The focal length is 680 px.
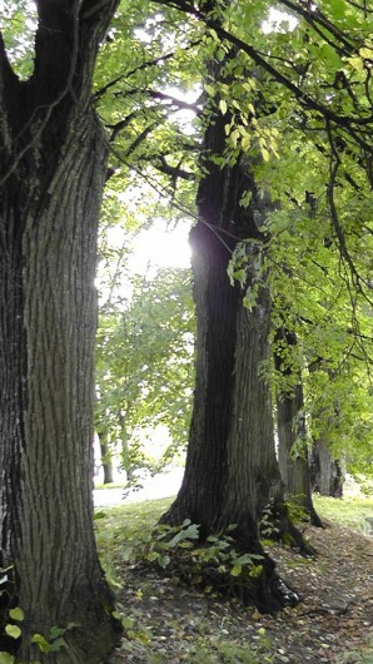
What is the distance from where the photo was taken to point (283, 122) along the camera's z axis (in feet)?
15.7

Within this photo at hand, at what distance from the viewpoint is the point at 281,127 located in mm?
4902

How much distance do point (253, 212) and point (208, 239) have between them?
0.64m

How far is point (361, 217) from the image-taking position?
450cm

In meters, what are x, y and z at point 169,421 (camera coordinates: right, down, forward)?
(-0.29, 1.56, 11.86)

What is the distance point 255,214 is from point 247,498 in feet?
11.3

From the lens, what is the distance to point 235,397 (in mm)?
8016

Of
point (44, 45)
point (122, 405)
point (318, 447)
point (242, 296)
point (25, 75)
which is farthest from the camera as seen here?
point (318, 447)

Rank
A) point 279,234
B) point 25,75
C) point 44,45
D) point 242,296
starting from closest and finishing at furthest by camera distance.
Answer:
1. point 44,45
2. point 279,234
3. point 25,75
4. point 242,296

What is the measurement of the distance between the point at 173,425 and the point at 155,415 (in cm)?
49

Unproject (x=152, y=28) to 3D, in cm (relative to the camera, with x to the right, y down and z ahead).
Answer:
(-37, -322, 731)

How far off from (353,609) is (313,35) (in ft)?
21.8

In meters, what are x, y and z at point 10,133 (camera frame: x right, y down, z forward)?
(-1.05, -1.18, 4.08)

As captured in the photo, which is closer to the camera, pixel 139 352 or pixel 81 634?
pixel 81 634

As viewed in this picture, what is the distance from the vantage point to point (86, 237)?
4.42 m

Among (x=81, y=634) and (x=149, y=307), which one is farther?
(x=149, y=307)

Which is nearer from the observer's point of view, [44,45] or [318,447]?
[44,45]

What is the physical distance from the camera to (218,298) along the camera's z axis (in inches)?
322

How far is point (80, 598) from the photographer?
4217 mm

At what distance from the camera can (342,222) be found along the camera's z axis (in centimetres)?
469

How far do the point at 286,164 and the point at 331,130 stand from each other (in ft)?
2.70

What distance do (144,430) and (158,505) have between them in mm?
2302

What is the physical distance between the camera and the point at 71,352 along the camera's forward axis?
428 cm
